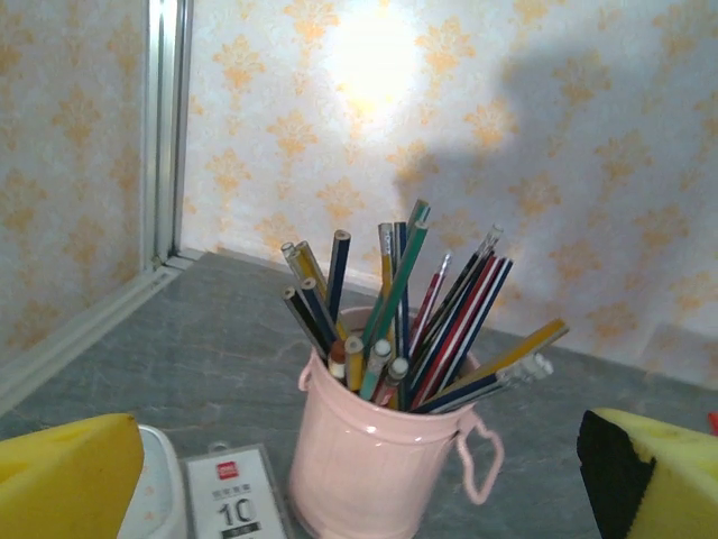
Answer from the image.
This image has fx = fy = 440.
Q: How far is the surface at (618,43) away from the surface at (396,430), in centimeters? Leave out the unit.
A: 43.5
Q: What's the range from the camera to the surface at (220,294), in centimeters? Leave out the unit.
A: 47.3
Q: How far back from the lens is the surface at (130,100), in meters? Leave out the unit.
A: 0.450
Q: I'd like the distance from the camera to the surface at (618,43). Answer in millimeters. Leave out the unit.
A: 423
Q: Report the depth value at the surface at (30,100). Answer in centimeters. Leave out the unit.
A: 33.6
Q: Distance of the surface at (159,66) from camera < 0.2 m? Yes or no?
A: no
